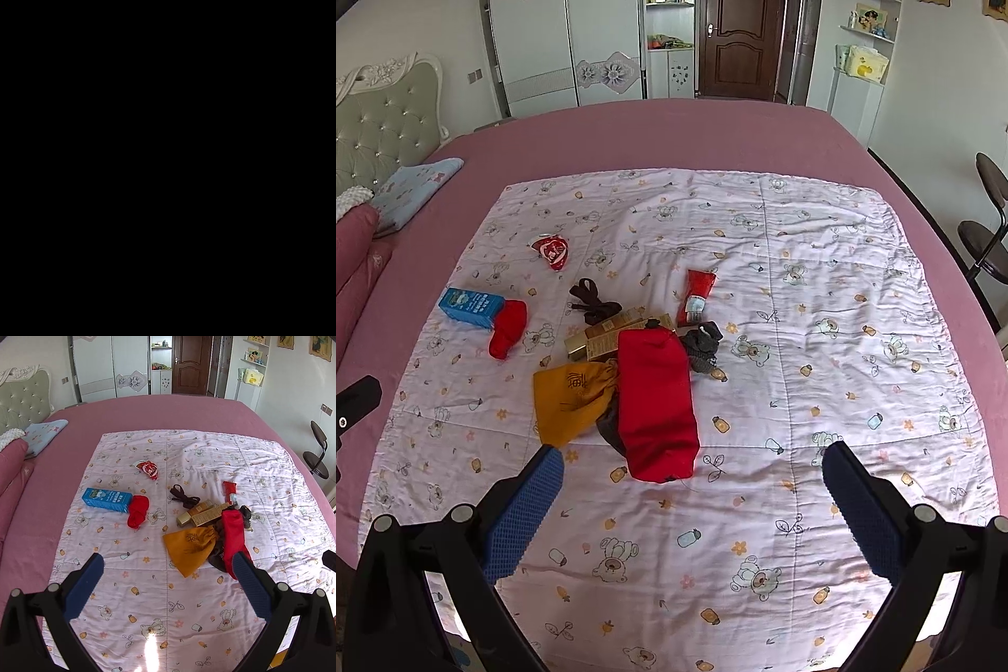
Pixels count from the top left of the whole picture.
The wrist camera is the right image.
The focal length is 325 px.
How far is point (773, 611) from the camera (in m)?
0.28
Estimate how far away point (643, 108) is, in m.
1.11
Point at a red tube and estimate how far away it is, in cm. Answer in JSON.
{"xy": [697, 297], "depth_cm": 48.9}
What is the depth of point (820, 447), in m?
0.39
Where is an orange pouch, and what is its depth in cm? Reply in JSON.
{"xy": [573, 402], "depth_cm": 40.9}
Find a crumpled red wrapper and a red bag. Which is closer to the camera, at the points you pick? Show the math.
Crumpled red wrapper: at (552, 252), depth ≈ 56.1 cm
Red bag: at (657, 402), depth ≈ 38.4 cm
Depths: 38.4 < 56.1
Closer to the camera: red bag
